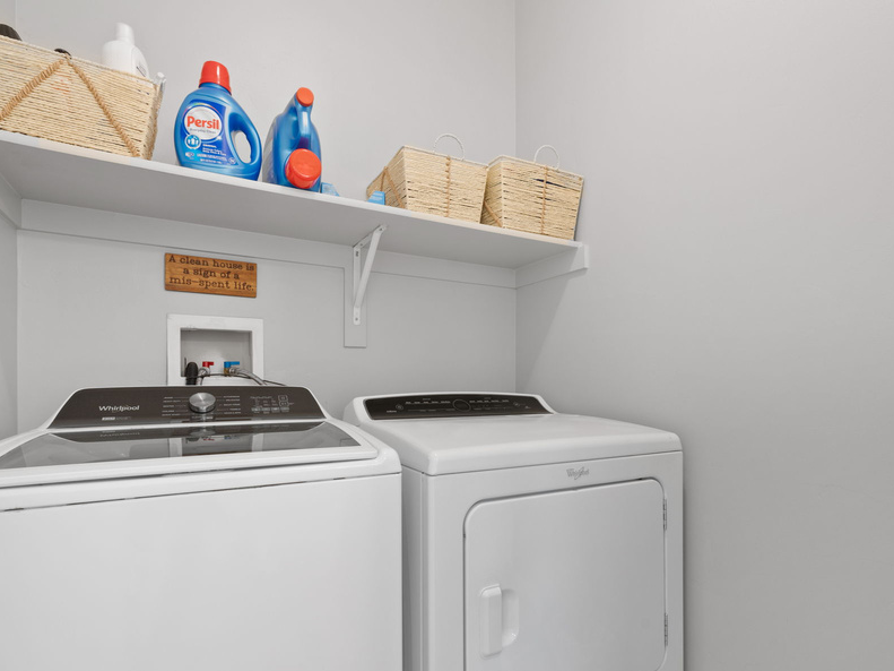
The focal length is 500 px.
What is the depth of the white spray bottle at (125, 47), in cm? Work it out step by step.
Edge pixels: (124, 23), (124, 72)
Actual size: about 12.5 cm
Size in pixels = 72 - 23 = 49 px
Distance from the camera = focal length * actual size / size in pixels = 500 * 12.5 / 49 = 127.6 cm
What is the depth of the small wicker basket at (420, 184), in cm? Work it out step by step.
Edge pixels: (368, 186), (482, 208)
Actual size: about 36.8 cm
Size in pixels = sqrt((482 - 368)^2 + (208 - 186)^2) = 116 px
Distance from the camera = focal length * actual size / size in pixels = 500 * 36.8 / 116 = 158.6 cm
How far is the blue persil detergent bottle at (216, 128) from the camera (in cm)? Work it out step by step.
Edge pixels: (218, 62), (218, 173)
Actual size: about 28.7 cm
Size in pixels = 173 - 62 = 111 px
Distance from the camera = focal length * actual size / size in pixels = 500 * 28.7 / 111 = 129.3 cm
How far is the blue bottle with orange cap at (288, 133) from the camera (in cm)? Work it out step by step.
Edge pixels: (300, 87), (297, 188)
Actual size: about 26.9 cm
Size in pixels = sqrt((300 - 297)^2 + (188 - 87)^2) = 101 px
Distance from the camera = focal length * actual size / size in pixels = 500 * 26.9 / 101 = 133.2 cm
